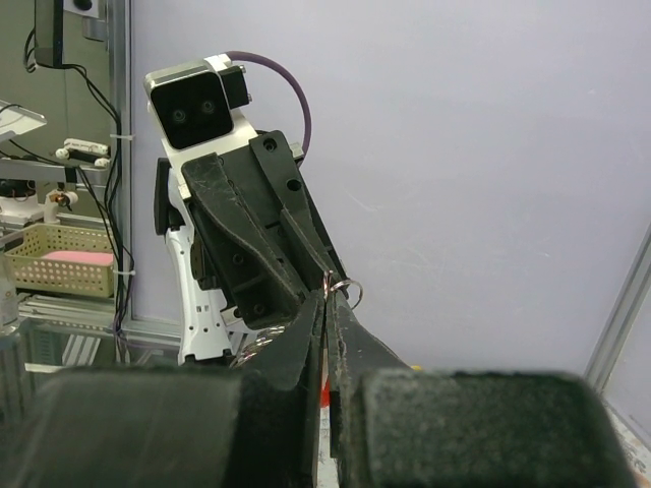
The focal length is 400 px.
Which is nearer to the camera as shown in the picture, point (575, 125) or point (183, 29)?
point (183, 29)

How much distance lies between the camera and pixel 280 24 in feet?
2.171

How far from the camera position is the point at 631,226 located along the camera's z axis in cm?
76.9

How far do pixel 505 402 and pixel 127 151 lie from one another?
2.611 feet

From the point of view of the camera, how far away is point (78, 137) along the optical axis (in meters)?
2.142

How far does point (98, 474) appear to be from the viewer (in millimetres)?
29

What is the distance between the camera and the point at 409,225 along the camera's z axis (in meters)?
0.772

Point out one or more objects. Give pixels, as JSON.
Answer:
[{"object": "pale mesh basket", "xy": [46, 277]}]

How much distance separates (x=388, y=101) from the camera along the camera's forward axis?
699 mm

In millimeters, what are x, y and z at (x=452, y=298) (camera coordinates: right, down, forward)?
(254, 103, 821)

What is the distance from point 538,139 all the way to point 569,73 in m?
0.117

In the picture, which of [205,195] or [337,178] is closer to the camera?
[205,195]

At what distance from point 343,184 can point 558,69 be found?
0.422 metres

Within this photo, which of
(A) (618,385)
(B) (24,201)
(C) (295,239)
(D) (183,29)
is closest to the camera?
(C) (295,239)

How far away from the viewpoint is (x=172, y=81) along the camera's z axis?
8.53 inches

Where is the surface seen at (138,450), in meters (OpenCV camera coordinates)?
(-0.015, 0.016, 0.030)

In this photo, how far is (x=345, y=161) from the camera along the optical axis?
733 millimetres

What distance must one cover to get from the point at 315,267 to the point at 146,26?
2.251ft
